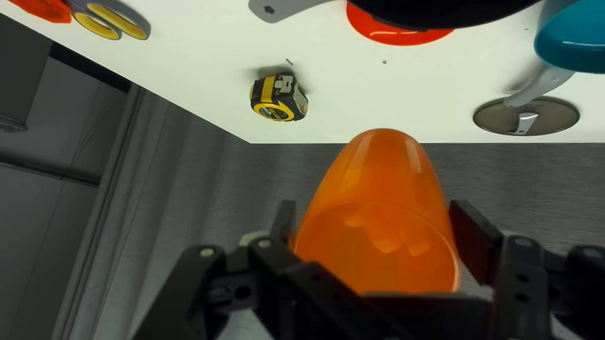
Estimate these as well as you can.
If the two were slid sideways, each keeping its distance from the camera, until they overlapped in the picture, which of the orange cup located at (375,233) or the tape measure would be on top?
the orange cup
If this photo were printed on thin paper and held up to a light, would the tape measure look to the right or left of the orange cup when seen from the front?
left
Which direction, right or left as seen by the camera, moves the tape measure horizontally farther from the orange cup?
left
In a depth map where nearer surfaces are rendered brighter, which of the orange cup or the tape measure would appear brighter?
the orange cup
